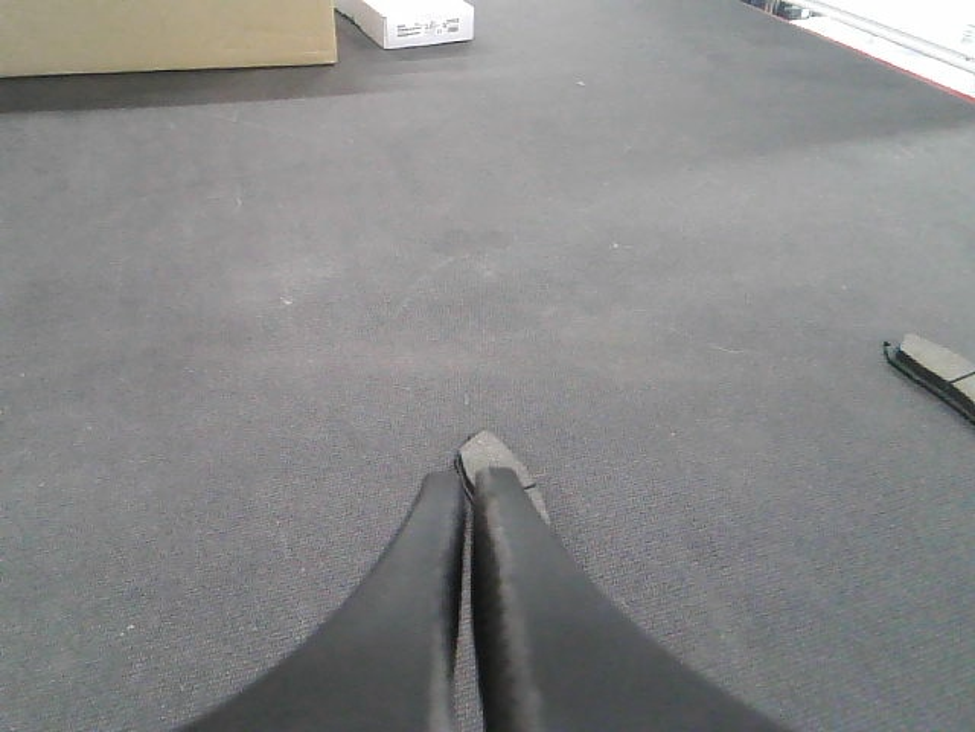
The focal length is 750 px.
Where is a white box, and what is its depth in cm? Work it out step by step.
Position in the image: (398, 23)
Edge pixels: (357, 24), (473, 24)
Apparent size = 473 − 357 = 116 px
Actual size ≈ 17.3 cm
Depth = focal length × actual size ÷ apparent size = 750 × 17.3 ÷ 116 = 111.9 cm
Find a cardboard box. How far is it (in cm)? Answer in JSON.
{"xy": [49, 37], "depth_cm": 89.8}
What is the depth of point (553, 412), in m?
0.470
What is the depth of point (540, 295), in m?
0.575
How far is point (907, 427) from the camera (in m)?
0.468
